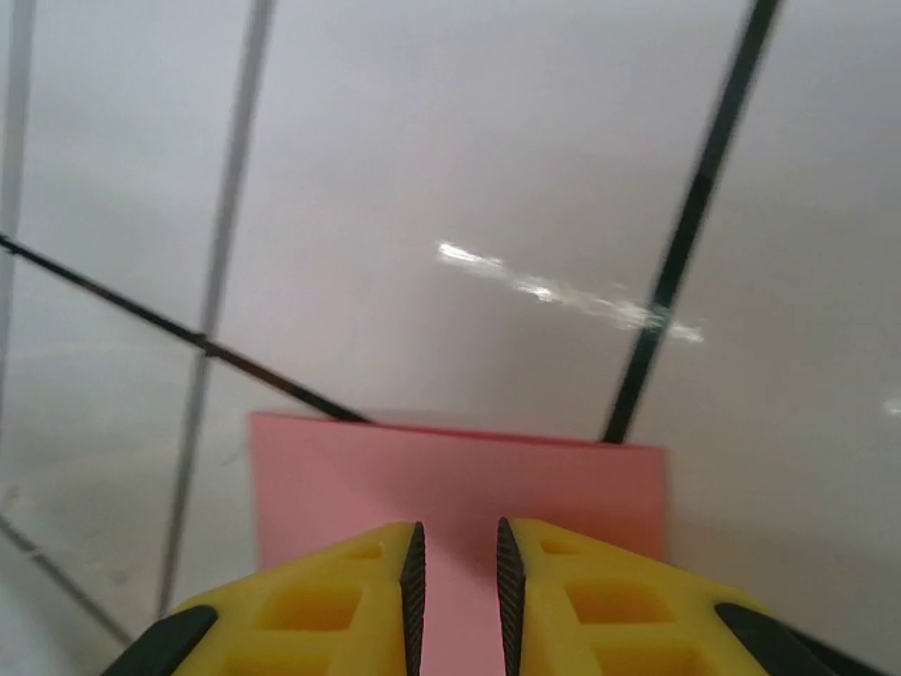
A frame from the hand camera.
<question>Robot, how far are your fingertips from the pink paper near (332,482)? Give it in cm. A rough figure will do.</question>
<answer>Around 4 cm.</answer>
